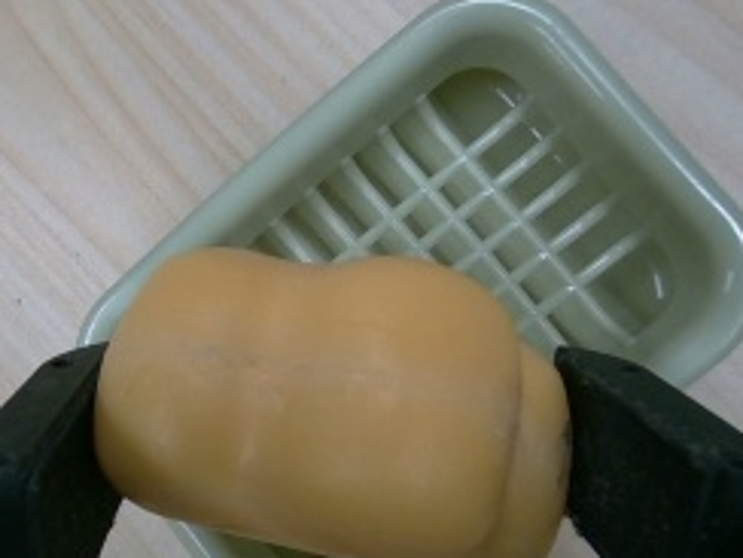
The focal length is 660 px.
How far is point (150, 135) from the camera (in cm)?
17.0
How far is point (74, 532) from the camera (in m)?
0.077
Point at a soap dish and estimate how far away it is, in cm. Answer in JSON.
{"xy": [482, 160], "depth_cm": 14.1}
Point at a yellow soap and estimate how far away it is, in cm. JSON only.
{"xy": [330, 404], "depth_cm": 7.1}
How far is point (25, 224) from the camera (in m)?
0.177
